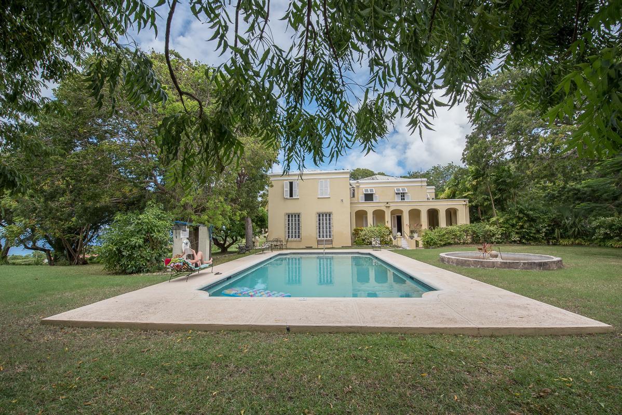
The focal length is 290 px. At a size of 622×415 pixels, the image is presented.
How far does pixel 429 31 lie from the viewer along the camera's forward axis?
4.39 feet

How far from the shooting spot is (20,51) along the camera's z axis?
11.4ft

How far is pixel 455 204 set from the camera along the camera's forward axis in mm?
20844

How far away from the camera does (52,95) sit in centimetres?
1177

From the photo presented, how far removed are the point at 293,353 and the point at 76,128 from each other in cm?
1326

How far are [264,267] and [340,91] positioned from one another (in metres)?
11.1

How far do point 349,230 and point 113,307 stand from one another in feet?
55.1

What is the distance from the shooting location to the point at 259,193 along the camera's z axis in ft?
63.0

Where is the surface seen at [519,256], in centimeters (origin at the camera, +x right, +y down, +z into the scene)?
(819, 192, 1129)

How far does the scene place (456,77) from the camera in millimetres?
1318

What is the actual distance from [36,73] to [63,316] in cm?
357

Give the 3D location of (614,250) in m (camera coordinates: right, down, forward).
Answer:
(14.09, 1.99, 13.37)

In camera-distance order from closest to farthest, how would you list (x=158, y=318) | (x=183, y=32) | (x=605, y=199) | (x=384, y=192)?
(x=183, y=32), (x=158, y=318), (x=605, y=199), (x=384, y=192)

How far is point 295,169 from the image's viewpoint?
2527 millimetres

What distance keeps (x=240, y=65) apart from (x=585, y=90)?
156cm

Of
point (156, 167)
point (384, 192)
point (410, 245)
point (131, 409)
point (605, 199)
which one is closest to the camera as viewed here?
point (131, 409)

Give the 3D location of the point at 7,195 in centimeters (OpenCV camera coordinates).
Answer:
(-1412, -54, 1338)

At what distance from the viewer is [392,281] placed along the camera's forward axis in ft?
29.1

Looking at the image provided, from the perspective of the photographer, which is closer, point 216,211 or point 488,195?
point 216,211

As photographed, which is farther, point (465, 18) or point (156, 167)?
point (156, 167)

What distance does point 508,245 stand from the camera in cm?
1700

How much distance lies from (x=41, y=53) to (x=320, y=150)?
396cm

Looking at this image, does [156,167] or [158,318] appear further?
[156,167]
